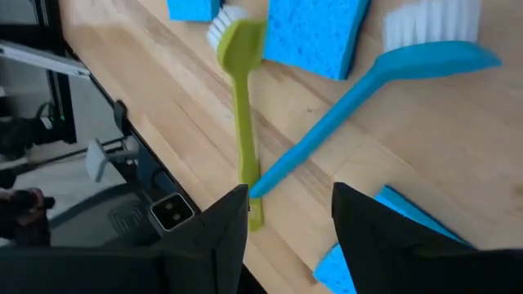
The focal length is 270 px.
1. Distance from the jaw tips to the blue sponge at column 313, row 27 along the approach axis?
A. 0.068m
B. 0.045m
A
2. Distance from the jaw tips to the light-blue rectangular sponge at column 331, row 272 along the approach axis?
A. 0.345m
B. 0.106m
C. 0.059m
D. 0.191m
C
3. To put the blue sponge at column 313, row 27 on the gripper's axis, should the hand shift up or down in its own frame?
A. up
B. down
A
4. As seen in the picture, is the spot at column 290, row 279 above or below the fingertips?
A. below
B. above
A
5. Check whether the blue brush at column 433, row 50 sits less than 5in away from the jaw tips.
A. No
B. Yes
B
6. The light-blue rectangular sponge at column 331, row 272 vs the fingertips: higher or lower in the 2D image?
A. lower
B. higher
A
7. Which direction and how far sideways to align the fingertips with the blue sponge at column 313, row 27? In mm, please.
18mm right
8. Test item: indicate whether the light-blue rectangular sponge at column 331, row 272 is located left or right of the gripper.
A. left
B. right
B
